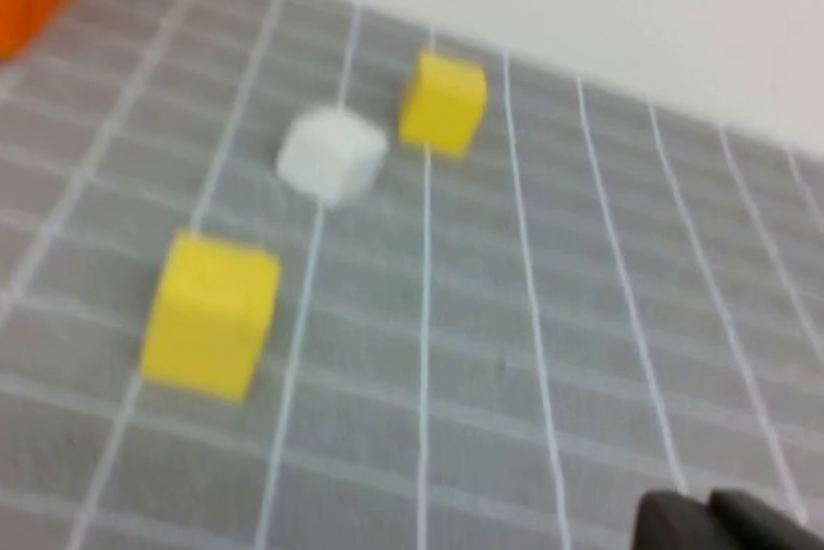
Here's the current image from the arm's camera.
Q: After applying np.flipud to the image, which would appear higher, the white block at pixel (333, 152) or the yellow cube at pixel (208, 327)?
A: the yellow cube
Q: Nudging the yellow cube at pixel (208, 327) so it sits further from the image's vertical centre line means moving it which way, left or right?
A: left
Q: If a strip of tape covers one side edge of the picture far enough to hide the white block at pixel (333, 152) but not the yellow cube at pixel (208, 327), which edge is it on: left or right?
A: right
